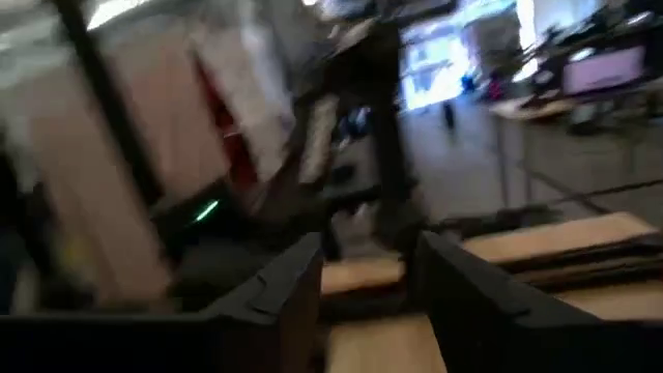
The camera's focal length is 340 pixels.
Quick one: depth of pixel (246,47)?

256.3 centimeters

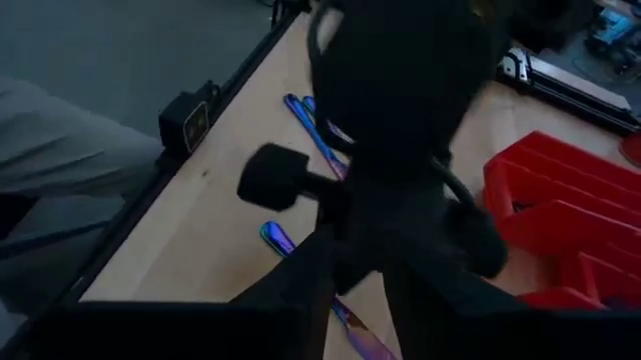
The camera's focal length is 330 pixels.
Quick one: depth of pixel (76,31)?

150.1 centimeters

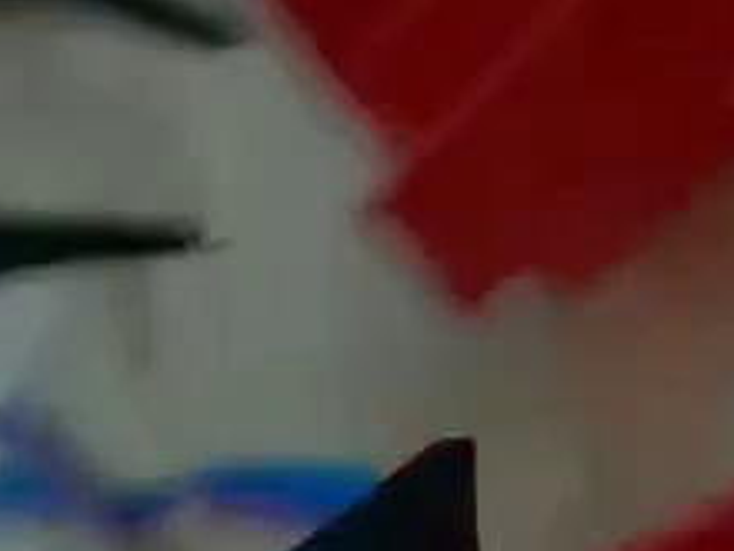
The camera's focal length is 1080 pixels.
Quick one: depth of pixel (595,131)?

25.5 centimeters

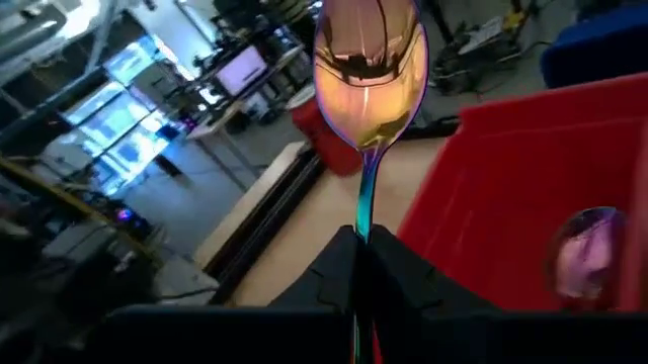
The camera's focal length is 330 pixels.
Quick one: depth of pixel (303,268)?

37.2 centimeters

